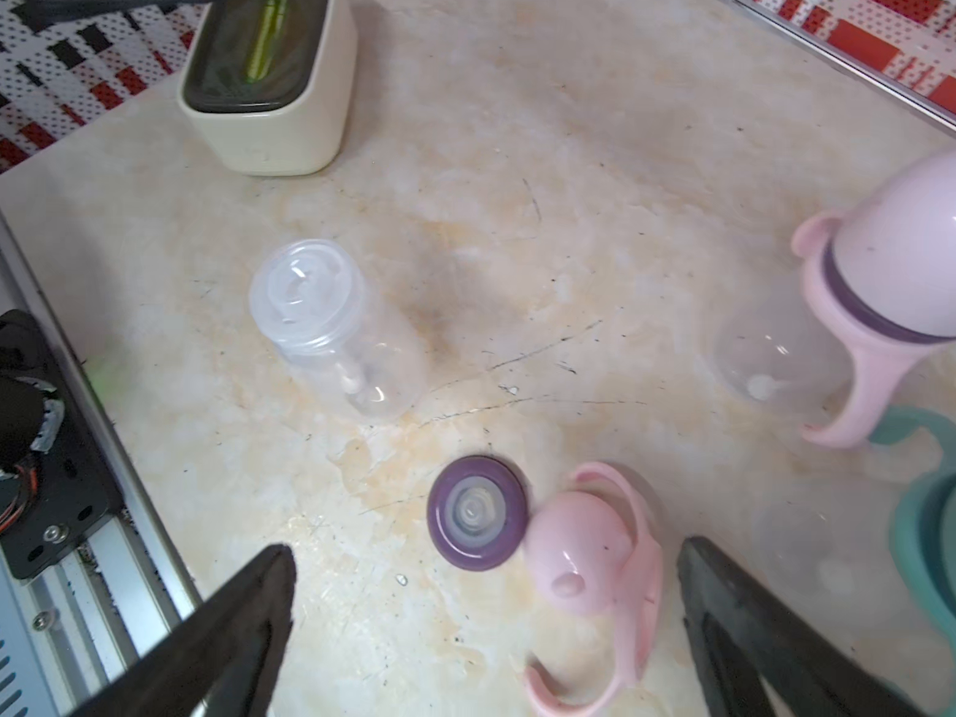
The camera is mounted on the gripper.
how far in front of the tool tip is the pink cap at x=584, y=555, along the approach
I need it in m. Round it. 0.10 m
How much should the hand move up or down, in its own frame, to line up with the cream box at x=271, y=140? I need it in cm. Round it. up 8 cm
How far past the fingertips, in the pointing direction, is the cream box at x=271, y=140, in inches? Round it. 13 in
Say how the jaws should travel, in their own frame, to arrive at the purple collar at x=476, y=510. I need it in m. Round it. left 0.01 m, down 0.12 m, forward 0.13 m
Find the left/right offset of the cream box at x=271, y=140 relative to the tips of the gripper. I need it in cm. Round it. left 18 cm
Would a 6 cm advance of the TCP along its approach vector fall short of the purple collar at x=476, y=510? yes
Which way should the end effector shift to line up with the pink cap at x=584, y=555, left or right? right
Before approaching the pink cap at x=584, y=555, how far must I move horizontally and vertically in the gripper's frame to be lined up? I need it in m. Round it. right 0.06 m, down 0.12 m
